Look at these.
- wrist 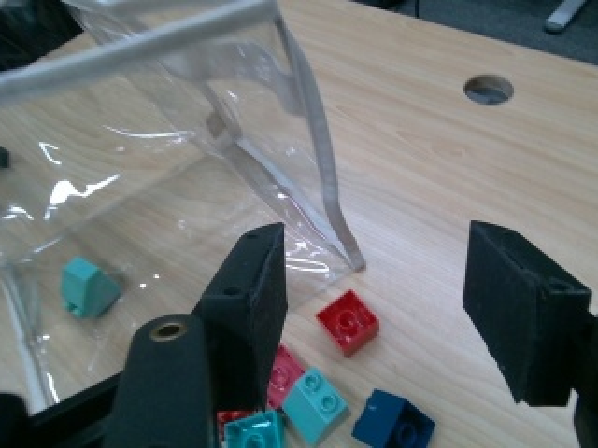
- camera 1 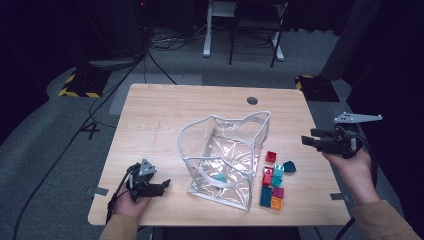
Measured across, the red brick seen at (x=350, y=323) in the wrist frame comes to 3.2 centimetres.
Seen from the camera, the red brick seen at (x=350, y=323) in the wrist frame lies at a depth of 28.0 centimetres.
